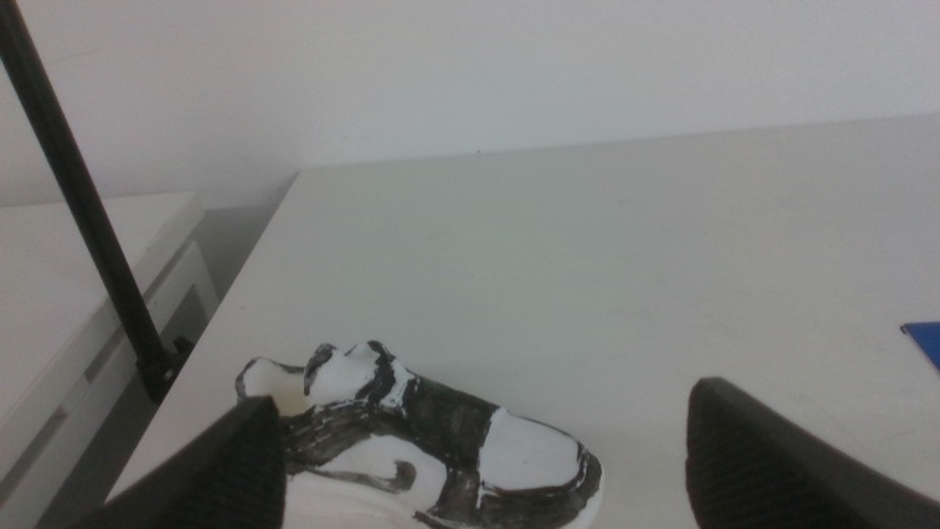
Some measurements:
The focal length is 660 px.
Test item: indicate whether the ungrasped shoe at column 451, row 463 is located left or right of the gripper. -> Left, as far as I can tell.
On the wrist camera, does the arm need to shift up or down to be pointed dead at the ungrasped shoe at column 451, row 463? -> It has to go down to point at the ungrasped shoe at column 451, row 463.
Where along the depth axis is the ungrasped shoe at column 451, row 463, counting from the camera? -> 256 mm.
